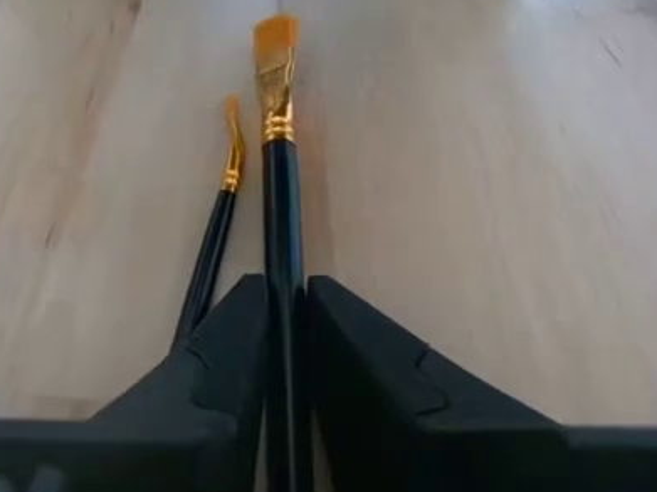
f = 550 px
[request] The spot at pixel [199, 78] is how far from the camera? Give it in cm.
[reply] 11.5cm
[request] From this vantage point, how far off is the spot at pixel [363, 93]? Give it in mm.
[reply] 120mm
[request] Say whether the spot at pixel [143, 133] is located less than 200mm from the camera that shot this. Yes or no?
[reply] yes
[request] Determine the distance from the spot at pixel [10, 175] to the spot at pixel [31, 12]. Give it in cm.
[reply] 5.2cm
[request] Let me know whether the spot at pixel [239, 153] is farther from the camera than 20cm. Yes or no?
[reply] no
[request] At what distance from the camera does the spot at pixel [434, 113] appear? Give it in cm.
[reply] 12.0cm
